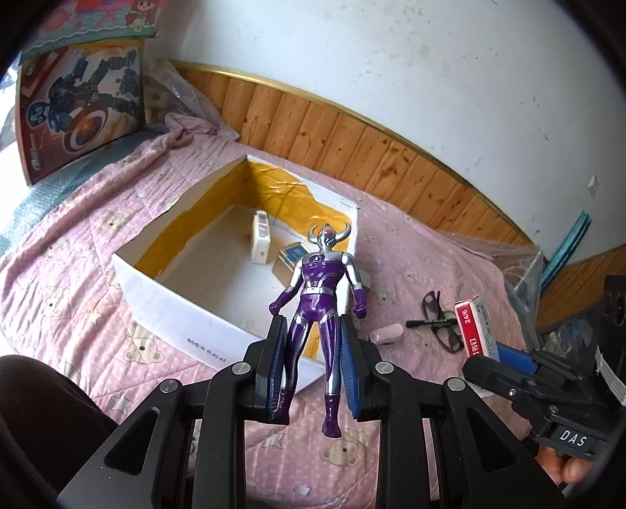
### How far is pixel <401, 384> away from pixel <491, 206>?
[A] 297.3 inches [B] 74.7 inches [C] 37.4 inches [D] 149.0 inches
C

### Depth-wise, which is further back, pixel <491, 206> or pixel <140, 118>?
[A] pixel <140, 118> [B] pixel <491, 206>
B

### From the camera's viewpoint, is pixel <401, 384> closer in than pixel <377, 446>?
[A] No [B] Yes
B

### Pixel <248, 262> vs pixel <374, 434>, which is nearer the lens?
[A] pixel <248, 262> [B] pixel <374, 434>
B

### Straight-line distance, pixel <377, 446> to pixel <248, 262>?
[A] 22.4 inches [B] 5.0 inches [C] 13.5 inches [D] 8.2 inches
C

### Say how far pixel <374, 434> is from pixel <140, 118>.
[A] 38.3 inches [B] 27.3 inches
A

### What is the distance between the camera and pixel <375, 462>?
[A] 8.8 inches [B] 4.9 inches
A

